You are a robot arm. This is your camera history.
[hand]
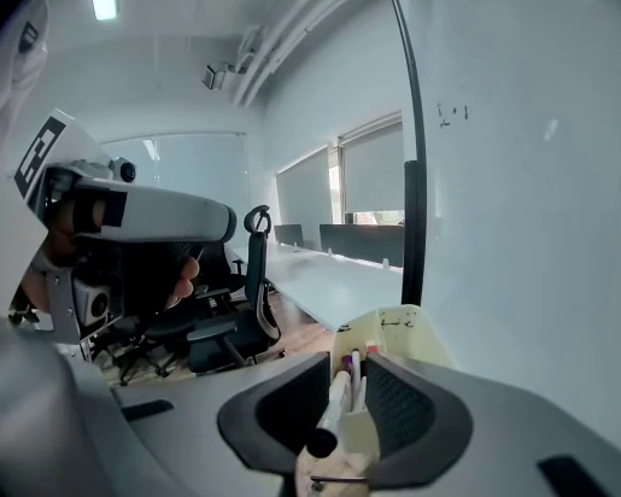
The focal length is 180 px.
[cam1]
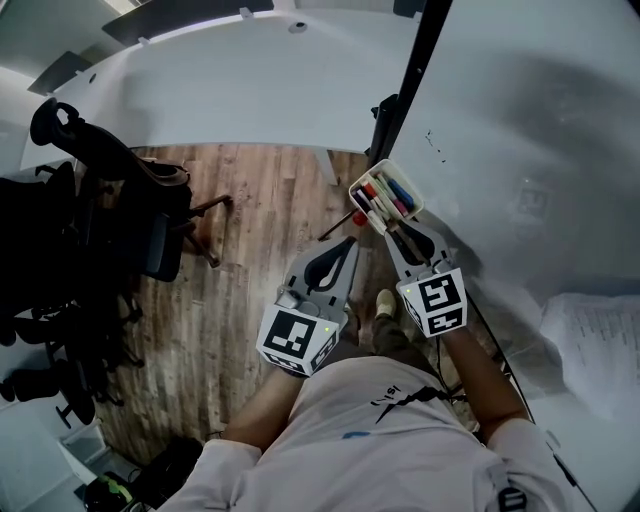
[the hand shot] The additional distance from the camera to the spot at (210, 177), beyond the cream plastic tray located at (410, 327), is 2.02 m.
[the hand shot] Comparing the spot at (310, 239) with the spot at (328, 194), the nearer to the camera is the spot at (328, 194).
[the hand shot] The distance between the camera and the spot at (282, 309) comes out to 2.17 m.
